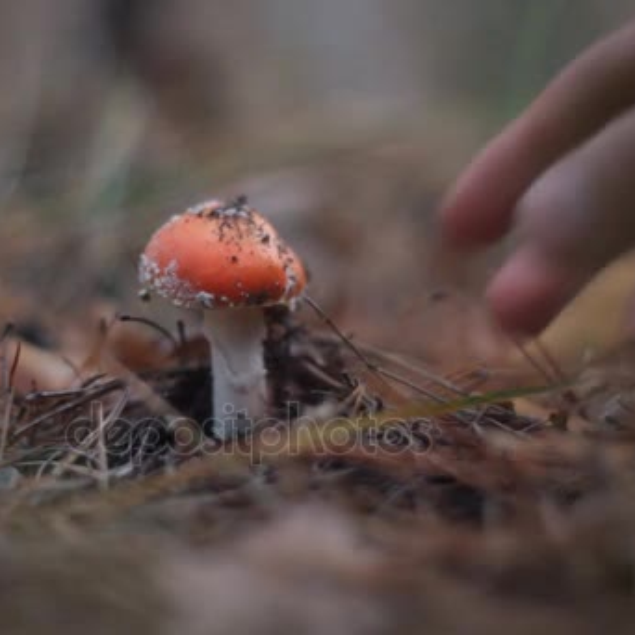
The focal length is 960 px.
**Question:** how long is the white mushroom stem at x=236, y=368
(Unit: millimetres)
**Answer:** 31 millimetres

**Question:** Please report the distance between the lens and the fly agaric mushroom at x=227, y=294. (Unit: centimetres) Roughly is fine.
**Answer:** 23 centimetres

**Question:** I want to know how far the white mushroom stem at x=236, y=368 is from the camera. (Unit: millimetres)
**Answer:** 246 millimetres

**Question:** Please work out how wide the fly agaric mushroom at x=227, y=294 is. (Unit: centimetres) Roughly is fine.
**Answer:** 4 centimetres

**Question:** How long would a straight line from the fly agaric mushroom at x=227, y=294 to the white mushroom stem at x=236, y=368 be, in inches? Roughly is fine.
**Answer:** 1 inch

